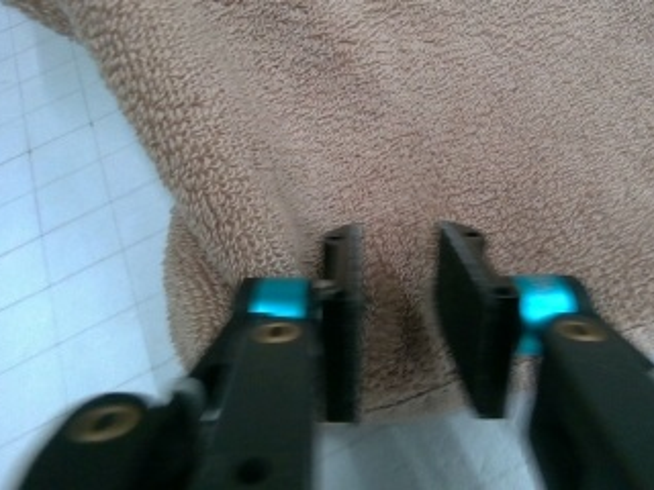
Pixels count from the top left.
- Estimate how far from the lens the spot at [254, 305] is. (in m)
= 0.078
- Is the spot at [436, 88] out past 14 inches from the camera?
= no
